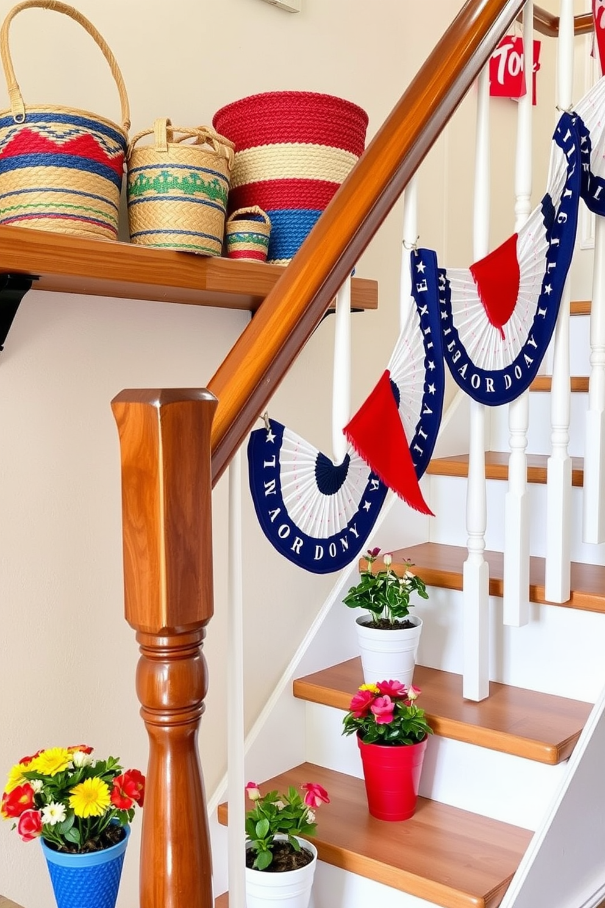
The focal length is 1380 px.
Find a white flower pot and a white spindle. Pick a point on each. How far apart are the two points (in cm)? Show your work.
White flower pot: pixel (388, 651), depth: about 211.1 cm
White spindle: pixel (476, 457), depth: about 201.9 cm
Difference in the image plane: about 32.1 cm
Depth difference = 211.1 - 201.9 = 9.2 cm
Distance = sqrt(difference in the image plane^2 + depth difference^2) = sqrt(32.1^2 + 9.2^2) = 33.4 cm
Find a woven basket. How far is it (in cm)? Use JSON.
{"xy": [290, 157], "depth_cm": 197.8}
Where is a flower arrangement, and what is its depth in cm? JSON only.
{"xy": [386, 714], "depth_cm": 198.5}
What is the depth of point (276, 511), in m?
1.640
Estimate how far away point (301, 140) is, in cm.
197.0
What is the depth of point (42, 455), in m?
1.903
